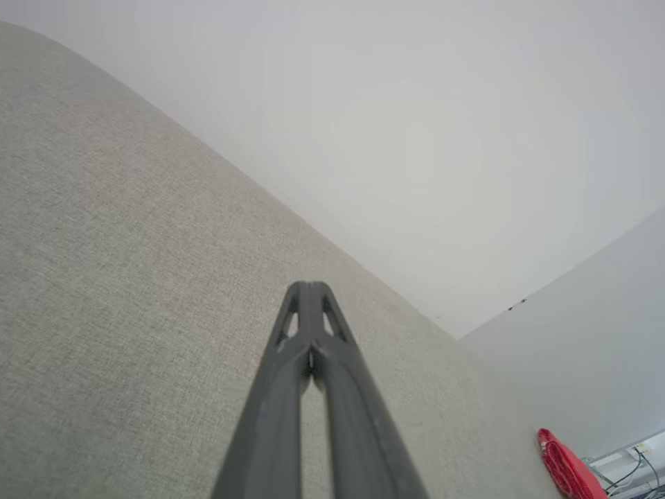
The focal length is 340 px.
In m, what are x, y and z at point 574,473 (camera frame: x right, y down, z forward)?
(0.348, 0.322, 0.499)

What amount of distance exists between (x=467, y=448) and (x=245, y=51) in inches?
24.67

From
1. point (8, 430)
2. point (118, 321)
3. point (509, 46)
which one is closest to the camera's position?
point (8, 430)

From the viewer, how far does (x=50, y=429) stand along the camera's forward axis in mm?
144

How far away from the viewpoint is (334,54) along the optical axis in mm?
538

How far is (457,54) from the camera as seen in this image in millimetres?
540

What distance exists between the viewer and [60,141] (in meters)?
0.254

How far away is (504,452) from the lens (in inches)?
17.07

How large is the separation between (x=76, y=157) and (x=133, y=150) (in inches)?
2.53

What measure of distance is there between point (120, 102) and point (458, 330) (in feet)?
2.834

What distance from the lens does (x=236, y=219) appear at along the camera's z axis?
0.350 m

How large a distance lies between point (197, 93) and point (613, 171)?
80.1 cm

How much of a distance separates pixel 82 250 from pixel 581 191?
83.6cm

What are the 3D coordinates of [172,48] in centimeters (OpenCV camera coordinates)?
(-25.9, -32.6, 51.8)

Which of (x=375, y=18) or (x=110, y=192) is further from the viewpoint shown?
(x=375, y=18)

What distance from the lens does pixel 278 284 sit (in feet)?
1.050

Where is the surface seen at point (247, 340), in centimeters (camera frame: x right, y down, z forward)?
(-6.2, 6.7, 24.9)

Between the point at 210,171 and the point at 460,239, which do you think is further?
the point at 460,239

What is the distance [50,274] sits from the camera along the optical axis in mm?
182

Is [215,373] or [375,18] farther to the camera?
[375,18]

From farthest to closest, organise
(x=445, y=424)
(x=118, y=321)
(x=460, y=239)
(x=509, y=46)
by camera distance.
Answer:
(x=460, y=239), (x=509, y=46), (x=445, y=424), (x=118, y=321)

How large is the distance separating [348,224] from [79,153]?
51.4cm

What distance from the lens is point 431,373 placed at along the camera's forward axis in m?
0.426
